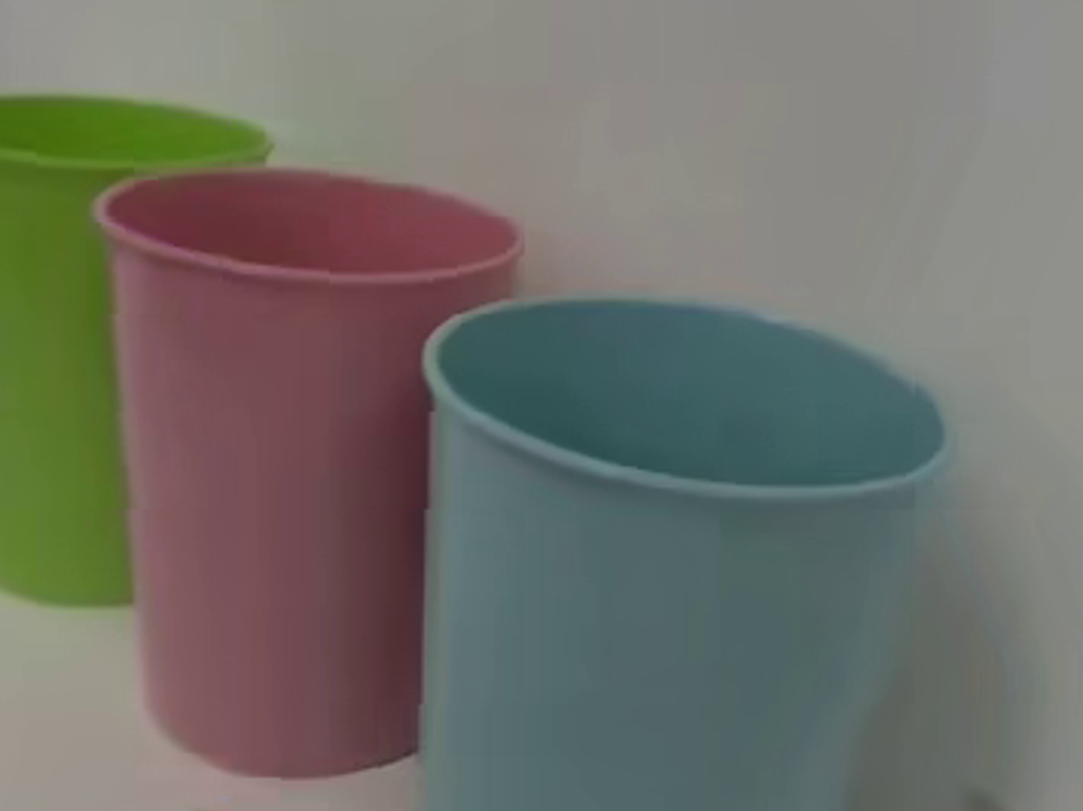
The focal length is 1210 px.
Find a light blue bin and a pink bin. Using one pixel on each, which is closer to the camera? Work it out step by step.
Light blue bin: pixel (654, 724), depth ≈ 33.8 cm
Pink bin: pixel (291, 477), depth ≈ 44.7 cm
Depths: 33.8 < 44.7
Closer to the camera: light blue bin
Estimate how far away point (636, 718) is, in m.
0.337
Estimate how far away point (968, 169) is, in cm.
41.7
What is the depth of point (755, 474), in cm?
45.3
